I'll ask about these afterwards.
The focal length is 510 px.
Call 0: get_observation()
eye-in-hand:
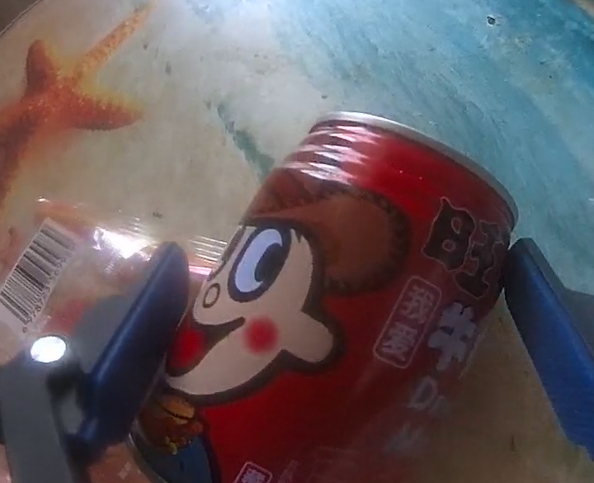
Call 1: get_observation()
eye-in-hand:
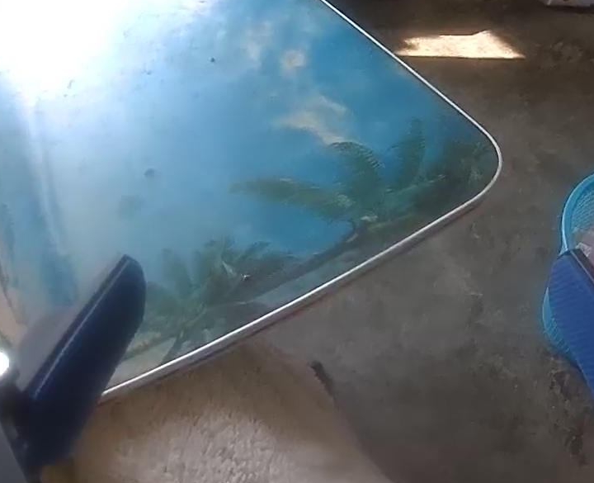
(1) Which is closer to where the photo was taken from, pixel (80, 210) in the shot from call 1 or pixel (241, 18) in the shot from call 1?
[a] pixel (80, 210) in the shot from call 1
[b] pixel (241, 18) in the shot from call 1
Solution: [a]
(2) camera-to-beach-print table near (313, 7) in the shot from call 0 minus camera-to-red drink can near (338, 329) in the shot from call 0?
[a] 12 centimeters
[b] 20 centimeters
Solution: [a]
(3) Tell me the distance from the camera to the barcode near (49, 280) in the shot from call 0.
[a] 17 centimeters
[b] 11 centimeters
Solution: [a]
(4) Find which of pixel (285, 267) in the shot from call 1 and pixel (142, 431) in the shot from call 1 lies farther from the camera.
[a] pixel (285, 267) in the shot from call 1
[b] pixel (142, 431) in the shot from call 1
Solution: [a]
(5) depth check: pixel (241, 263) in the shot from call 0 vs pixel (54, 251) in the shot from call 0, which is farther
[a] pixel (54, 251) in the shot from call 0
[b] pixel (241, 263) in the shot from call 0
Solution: [a]
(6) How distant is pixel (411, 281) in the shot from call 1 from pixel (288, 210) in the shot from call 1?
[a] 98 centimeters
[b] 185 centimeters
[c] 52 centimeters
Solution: [c]
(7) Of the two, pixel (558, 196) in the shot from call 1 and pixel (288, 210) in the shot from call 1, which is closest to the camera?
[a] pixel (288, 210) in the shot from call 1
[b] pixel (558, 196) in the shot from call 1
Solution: [a]
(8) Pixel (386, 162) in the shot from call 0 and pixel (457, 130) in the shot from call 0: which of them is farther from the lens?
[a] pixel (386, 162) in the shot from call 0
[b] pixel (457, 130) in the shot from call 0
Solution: [b]
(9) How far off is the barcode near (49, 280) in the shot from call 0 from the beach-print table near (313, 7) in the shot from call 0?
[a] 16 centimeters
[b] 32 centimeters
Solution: [a]
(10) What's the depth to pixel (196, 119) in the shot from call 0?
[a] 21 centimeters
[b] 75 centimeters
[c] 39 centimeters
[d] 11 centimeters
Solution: [a]
